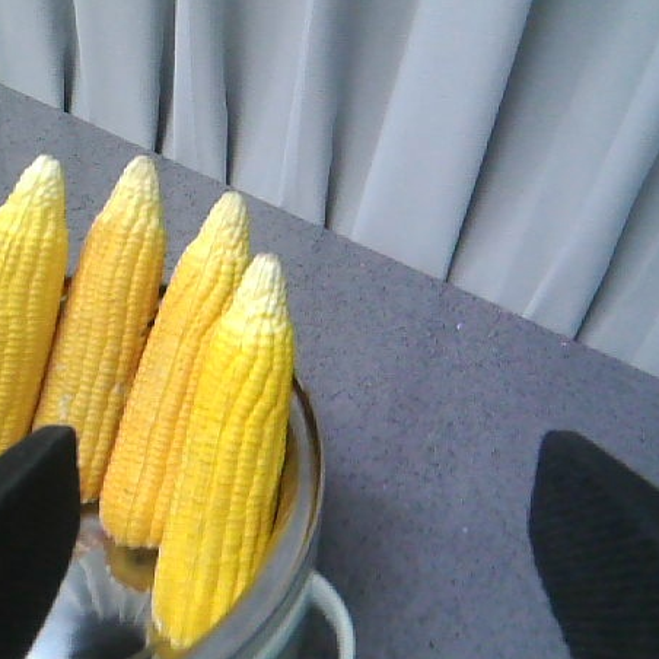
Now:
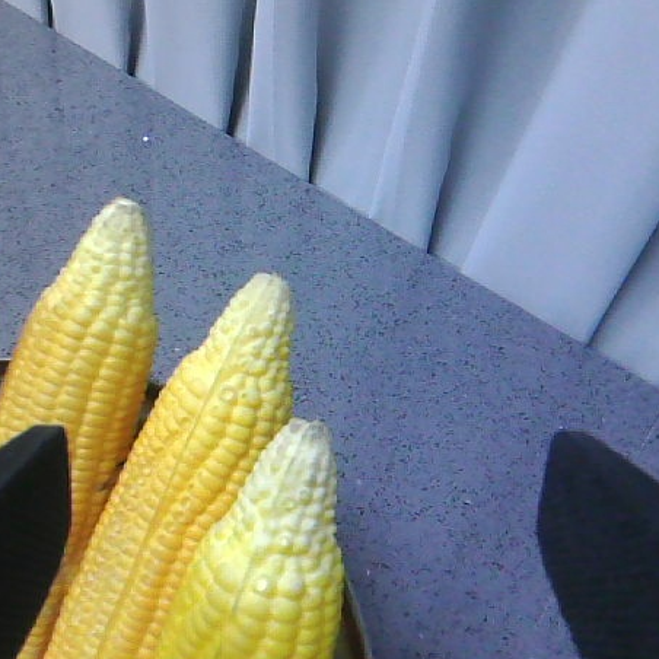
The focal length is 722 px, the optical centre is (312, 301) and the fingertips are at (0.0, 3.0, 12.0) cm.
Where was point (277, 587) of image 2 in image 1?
[261, 333]
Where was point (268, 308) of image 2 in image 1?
[234, 210]
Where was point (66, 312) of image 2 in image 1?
[115, 223]
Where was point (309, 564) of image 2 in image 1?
[275, 323]
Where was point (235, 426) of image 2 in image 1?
[223, 276]
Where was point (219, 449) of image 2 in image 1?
[215, 290]
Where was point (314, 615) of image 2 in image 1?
[280, 348]
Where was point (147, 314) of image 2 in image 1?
[161, 224]
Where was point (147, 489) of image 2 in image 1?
[176, 318]
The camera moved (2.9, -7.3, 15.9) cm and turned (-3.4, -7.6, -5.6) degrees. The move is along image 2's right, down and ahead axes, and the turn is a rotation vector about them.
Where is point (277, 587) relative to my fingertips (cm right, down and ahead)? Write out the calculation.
In image 1: (261, 333)
Lens distortion: small
With the camera's turn undone = (261, 333) rotated by (3.4, 7.6, 5.6) degrees = (356, 290)
Disparity in y = 290 - 587 = -297 px
Pixels from centre = 290 - 301 = -11 px
Depth = (focal length · move down - pixels from centre · move ahead) / disparity = (722 · (-7.3) - (-11) · 15.9) / (-297) = (-5270.6 - (-174.9)) / (-297) = -5095.7 / (-297) = 17.2 cm
Right of the camera = (x - centre x) · depth / focal length = (277 - 312) · 17.2 / 722 = -0.8 cm
Down from the camera = (y - centre y) · depth / focal length = (587 - 301) · 17.2 / 722 = 6.8 cm
From the fingertips = (right, down, depth) - fingertips = (-0.8, 6.8, 17.2) - (0.0, 3.0, 12.0) = (-0.8, 3.8, 5.2) cm
Between the fingers? no
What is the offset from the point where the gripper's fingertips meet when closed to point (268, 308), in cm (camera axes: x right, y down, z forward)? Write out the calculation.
In image 1: (234, 210)
Lens distortion: small
With the camera's turn undone = (234, 210) rotated by (3.4, 7.6, 5.6) degrees = (341, 164)
Disparity in y = 164 - 308 = -144 px
Pixels from centre = 164 - 301 = -137 px
Depth = (focal length · move down - pixels from centre · move ahead) / disparity = (722 · (-7.3) - (-137) · 15.9) / (-144) = (-5270.6 - (-2178.3)) / (-144) = -3092.3 / (-144) = 21.5 cm
Right of the camera = (x - centre x) · depth / focal length = (268 - 312) · 21.5 / 722 = -1.3 cm
Down from the camera = (y - centre y) · depth / focal length = (308 - 301) · 21.5 / 722 = 0.2 cm
From the fingertips = (right, down, depth) - fingertips = (-1.3, 0.2, 21.5) - (0.0, 3.0, 12.0) = (-1.3, -2.8, 9.5) cm
Between the fingers? no
